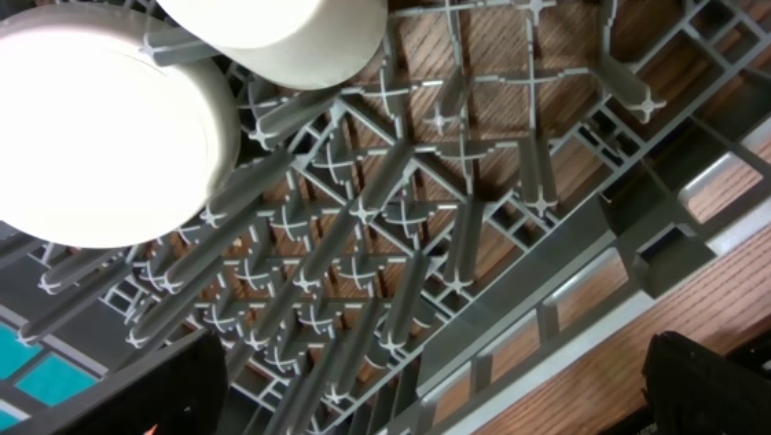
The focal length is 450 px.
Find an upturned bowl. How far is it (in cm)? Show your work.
Pixel: (102, 138)
Edges: (120, 7), (120, 247)
Apparent size = 247 − 7 = 240 px
Physical size ≈ 11.0 cm
Depth = focal length × physical size / apparent size = 450 × 11.0 / 240 = 20.6 cm
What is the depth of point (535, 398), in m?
0.346
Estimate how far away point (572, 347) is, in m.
0.193
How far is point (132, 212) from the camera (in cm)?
20.5
